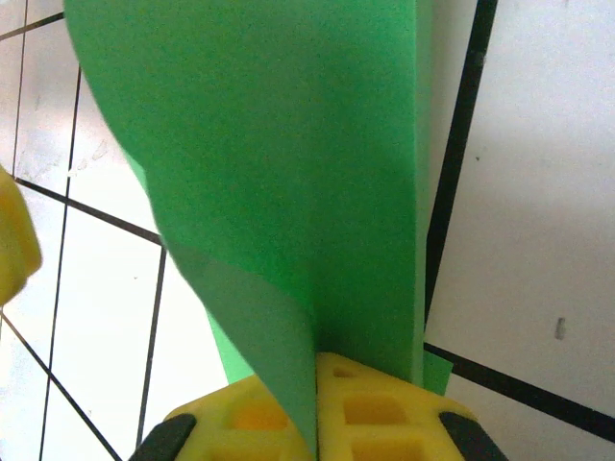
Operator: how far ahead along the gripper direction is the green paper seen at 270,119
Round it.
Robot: approximately 4 cm
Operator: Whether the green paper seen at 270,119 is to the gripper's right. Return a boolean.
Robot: false
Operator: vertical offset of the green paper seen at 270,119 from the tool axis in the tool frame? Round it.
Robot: up by 5 cm
